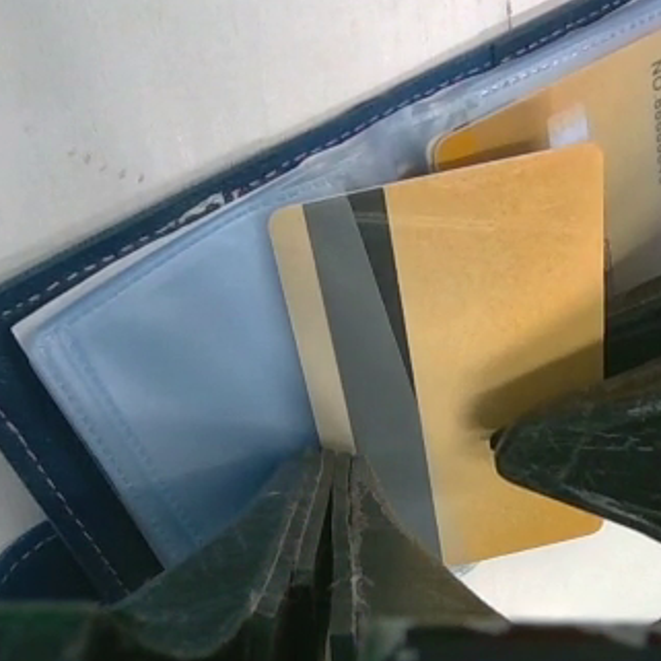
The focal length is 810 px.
My fingers vs the card holder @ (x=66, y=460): how far apart, left to right (inches)? Format: JSON Use signs: + is right.
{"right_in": -1.6}
depth from camera for the card holder
Use inches. Format: JSON
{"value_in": 4.8}
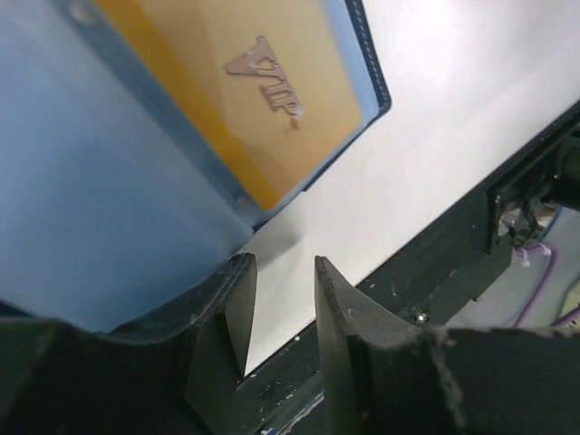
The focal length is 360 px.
My fingers vs the gold card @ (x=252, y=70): how far apart, left to right (inches)? Format: JSON Count right as positive.
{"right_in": -0.3}
depth from camera for the gold card
Use inches. Format: JSON
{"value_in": 4.3}
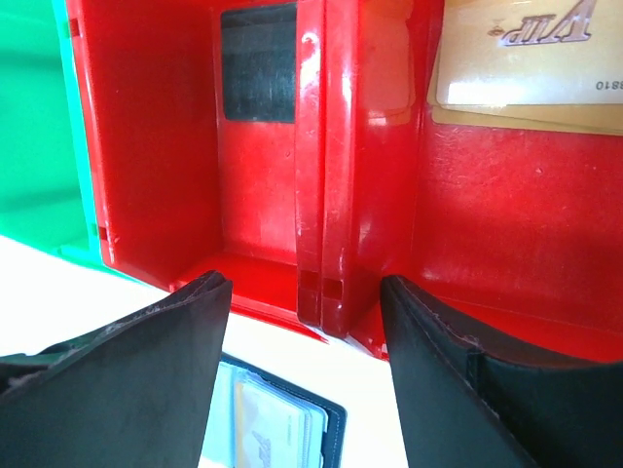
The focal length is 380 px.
My fingers vs the gold card @ (x=529, y=53): how far apart, left to right (inches)? Format: JSON Count right as positive.
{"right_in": 3.4}
depth from camera for the gold card @ (x=529, y=53)
Use inches. Format: JSON
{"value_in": 5.6}
